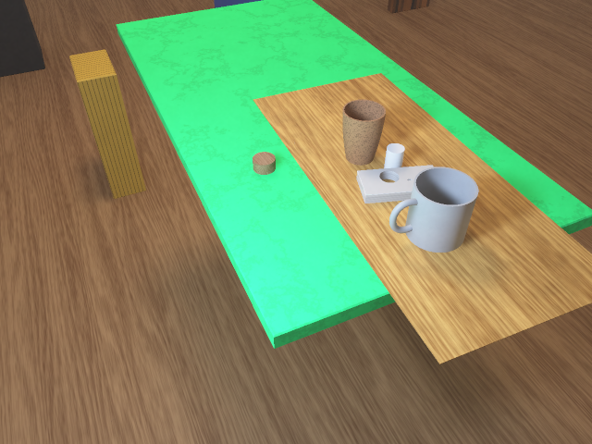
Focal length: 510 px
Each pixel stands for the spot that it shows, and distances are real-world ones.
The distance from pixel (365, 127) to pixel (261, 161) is 18.2cm.
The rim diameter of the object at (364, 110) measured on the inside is 6.6cm.
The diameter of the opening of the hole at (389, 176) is 3.2cm.
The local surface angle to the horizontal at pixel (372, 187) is 0°.
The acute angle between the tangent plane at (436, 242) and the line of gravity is 0°.
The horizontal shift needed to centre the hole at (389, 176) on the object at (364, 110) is 8.9cm.
